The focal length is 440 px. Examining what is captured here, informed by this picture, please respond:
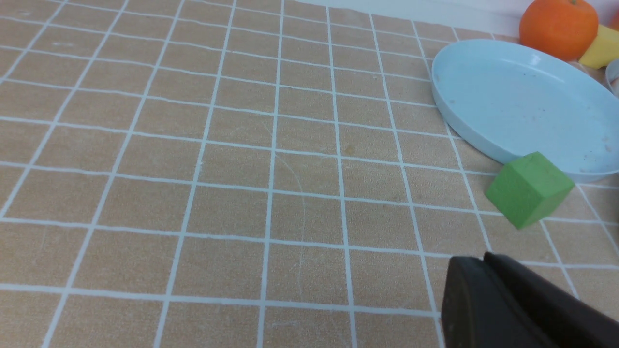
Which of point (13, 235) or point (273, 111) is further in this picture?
point (273, 111)

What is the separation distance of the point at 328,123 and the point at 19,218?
210 millimetres

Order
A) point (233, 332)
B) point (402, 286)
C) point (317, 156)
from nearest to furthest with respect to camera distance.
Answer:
1. point (233, 332)
2. point (402, 286)
3. point (317, 156)

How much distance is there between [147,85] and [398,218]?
210mm

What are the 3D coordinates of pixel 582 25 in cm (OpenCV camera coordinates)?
(27.6, -15.7, 44.7)

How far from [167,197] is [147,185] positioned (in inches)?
0.61

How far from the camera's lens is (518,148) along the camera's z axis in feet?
1.177

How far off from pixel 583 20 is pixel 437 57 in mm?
173

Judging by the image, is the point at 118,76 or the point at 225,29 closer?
the point at 118,76

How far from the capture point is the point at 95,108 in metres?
0.305

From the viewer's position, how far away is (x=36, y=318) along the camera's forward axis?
8.03 inches

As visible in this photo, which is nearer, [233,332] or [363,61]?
[233,332]

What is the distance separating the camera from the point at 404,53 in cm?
43.6

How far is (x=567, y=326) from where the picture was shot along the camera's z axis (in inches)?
3.38

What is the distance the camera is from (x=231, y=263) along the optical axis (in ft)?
0.793

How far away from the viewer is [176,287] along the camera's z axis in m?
0.227

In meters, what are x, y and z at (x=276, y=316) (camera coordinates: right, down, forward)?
(-0.018, 0.071, 0.226)

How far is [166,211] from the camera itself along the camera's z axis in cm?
25.7

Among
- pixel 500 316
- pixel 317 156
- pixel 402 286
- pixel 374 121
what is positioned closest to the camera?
pixel 500 316

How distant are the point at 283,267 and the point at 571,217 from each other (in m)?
0.216

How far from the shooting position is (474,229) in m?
0.292

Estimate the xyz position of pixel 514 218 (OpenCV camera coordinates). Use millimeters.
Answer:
(138, 26, 298)

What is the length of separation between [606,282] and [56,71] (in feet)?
1.333
